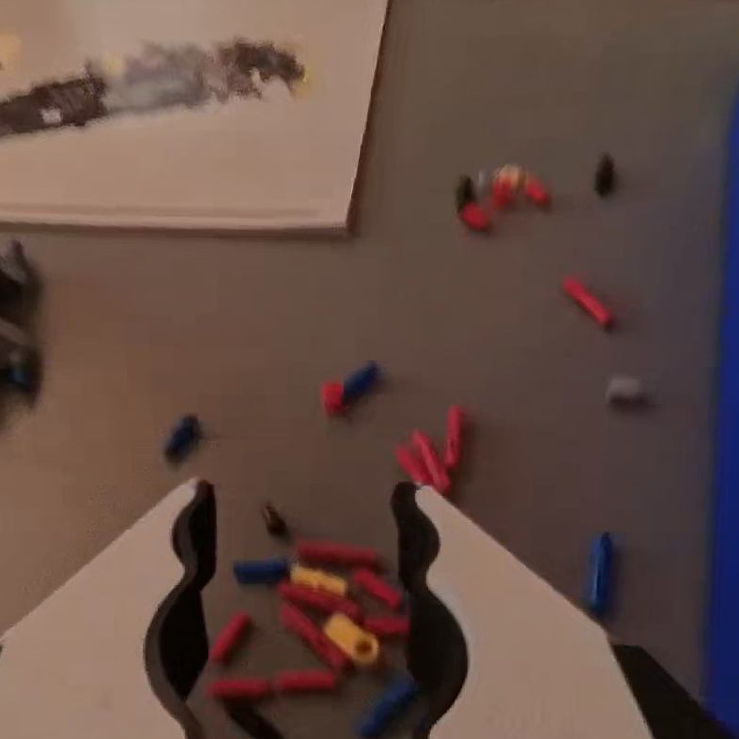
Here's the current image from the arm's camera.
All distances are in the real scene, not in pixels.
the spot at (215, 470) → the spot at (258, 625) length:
5.6 centimetres.
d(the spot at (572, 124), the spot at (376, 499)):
20.1 centimetres.
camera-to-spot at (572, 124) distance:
35.5 centimetres.
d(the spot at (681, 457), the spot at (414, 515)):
14.1 centimetres.
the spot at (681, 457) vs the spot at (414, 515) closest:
The spot at (414, 515).
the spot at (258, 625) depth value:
19.7 centimetres.
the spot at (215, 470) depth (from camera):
23.5 centimetres.
